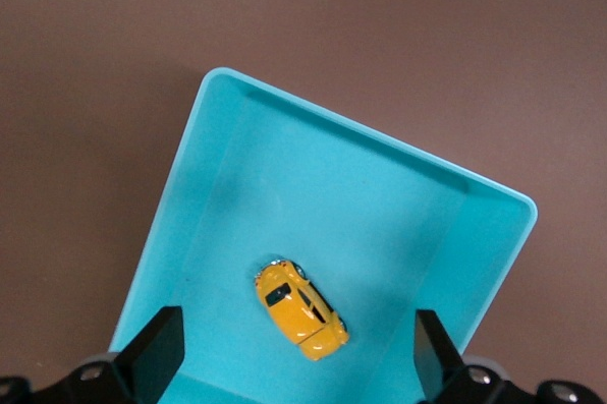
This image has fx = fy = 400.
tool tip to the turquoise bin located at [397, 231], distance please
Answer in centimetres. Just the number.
22.3
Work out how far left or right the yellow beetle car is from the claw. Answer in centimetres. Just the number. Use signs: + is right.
-1.5
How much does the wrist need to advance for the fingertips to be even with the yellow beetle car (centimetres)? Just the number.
18.2
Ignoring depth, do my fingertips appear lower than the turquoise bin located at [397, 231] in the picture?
yes
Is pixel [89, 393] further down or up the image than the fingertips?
down
